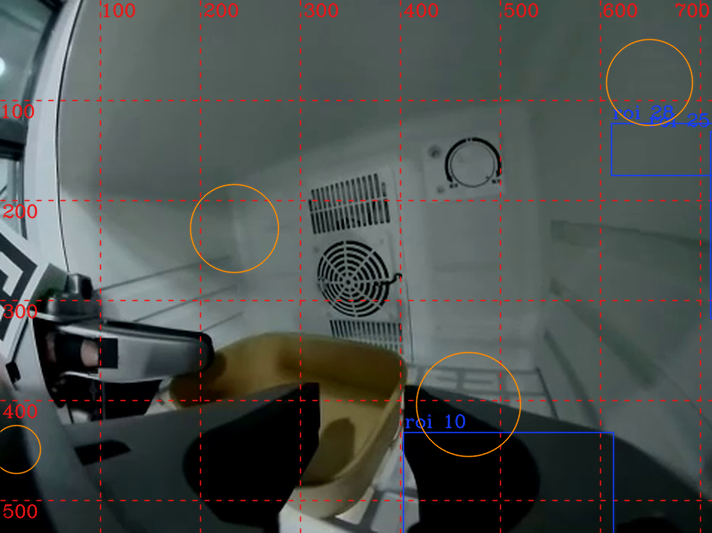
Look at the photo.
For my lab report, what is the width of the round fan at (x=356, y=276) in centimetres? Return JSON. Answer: {"answer_cm": 8}
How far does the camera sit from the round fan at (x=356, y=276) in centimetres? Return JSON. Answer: {"answer_cm": 22}
